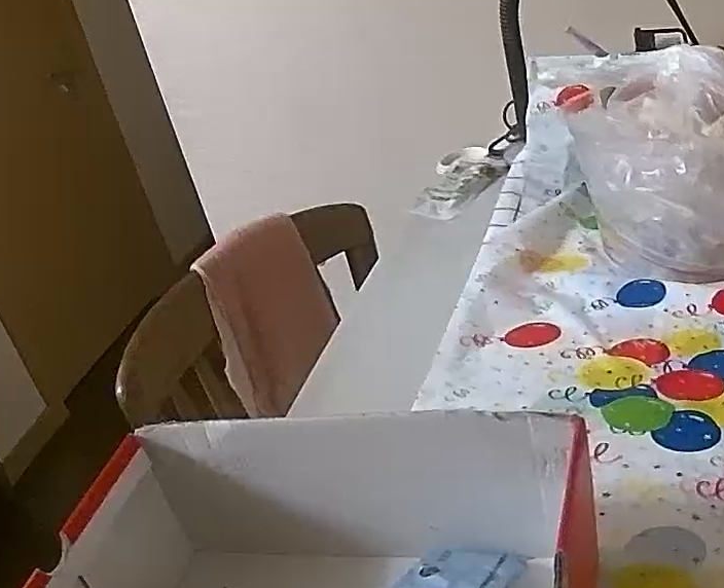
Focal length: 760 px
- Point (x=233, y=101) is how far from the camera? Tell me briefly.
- Roughly 126.6 cm.
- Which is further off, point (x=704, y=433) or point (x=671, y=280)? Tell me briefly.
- I think point (x=671, y=280).
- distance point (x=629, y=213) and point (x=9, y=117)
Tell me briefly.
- I'd say 211.5 cm.
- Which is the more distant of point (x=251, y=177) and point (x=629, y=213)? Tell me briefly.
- Point (x=251, y=177), it's more distant.
